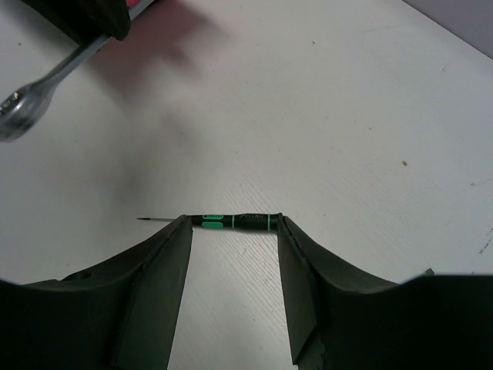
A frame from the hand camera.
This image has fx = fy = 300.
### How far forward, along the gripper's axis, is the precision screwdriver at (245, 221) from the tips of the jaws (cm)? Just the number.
8.1

